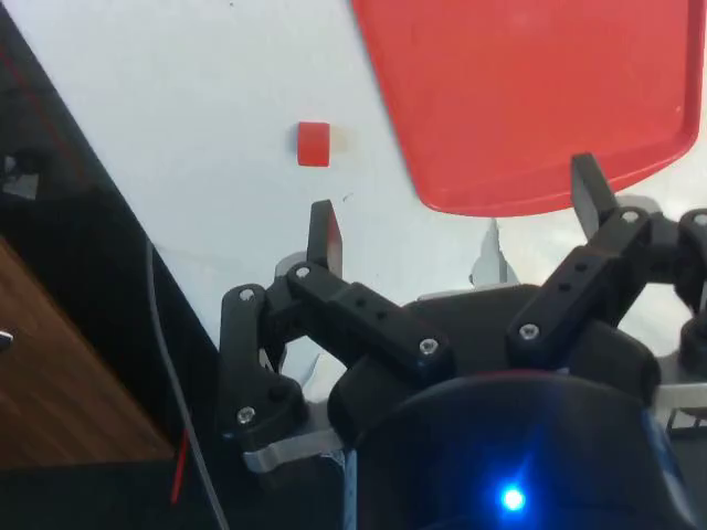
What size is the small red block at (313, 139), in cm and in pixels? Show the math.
True size ≈ 4.0 cm
Endpoints: (313, 122), (313, 166)
Size in pixels = 166 - 122 = 44 px
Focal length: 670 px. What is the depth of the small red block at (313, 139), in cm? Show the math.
Depth = focal length * true size / size in pixels = 670 * 4.0 / 44 = 60.9 cm
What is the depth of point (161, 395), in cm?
128.7
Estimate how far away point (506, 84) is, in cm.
58.3
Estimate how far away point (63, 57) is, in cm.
57.1
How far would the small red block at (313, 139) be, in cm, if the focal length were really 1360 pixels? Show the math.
Depth = focal length * true size / size in pixels = 1360 * 4.0 / 44 = 123.6 cm
